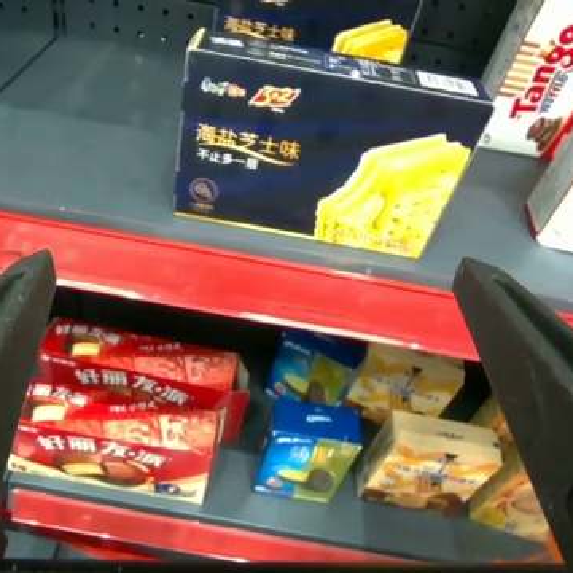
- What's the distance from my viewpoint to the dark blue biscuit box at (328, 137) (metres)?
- The depth is 0.249 m.
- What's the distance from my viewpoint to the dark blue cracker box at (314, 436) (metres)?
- The depth is 0.473 m.
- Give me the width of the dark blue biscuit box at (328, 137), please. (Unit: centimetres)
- Close to 9.1 cm.
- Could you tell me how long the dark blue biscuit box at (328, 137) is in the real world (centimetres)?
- It's 13.8 cm long.
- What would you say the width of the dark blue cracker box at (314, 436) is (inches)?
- It's about 3.3 in across.
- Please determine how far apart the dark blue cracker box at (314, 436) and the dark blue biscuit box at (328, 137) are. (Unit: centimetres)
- Around 30.7 cm, point to point.
